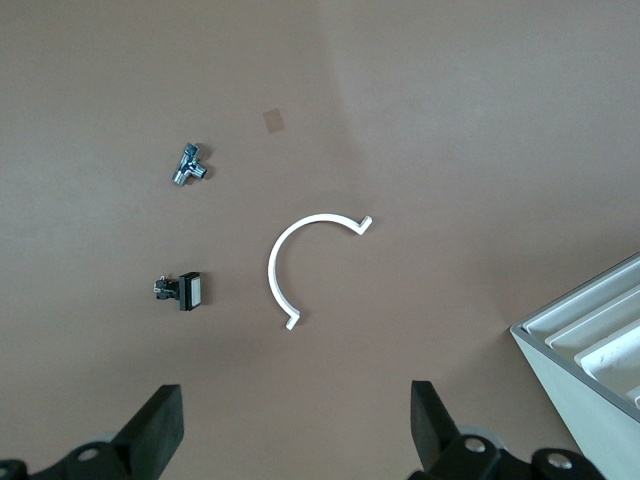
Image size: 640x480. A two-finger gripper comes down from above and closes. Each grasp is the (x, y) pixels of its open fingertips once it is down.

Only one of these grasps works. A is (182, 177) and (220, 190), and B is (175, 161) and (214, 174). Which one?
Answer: B

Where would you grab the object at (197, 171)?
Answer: [[176, 159], [213, 177]]

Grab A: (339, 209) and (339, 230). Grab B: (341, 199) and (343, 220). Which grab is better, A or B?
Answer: A

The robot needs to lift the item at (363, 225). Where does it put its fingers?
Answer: [[347, 208], [347, 236]]

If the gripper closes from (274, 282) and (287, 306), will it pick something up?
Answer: No

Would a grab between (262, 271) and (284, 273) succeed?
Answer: Yes

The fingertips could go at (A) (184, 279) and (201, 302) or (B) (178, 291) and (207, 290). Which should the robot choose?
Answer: B

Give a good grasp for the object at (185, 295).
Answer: [[177, 290], [207, 290]]

